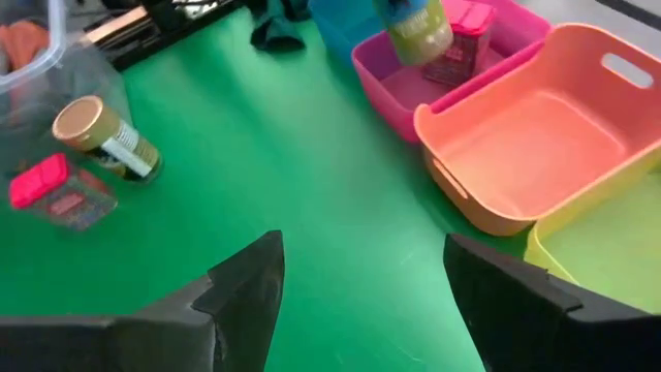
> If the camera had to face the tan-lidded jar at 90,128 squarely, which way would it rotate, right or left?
left
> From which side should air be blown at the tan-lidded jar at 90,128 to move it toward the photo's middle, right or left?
left
